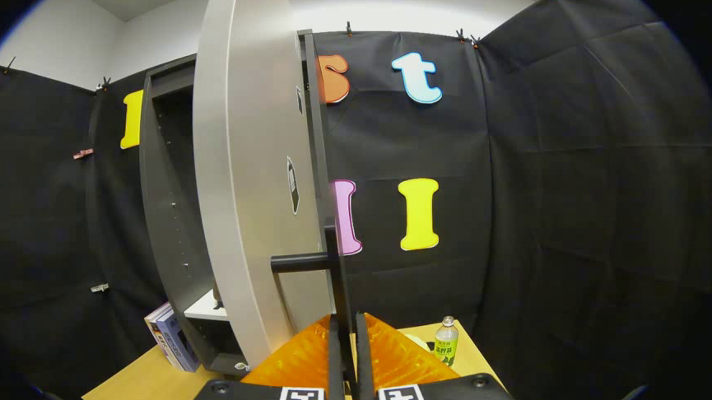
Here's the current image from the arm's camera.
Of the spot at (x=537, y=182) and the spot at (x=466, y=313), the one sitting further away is the spot at (x=466, y=313).
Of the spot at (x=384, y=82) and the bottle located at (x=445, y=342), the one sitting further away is the spot at (x=384, y=82).
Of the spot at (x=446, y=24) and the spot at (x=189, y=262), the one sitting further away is the spot at (x=446, y=24).
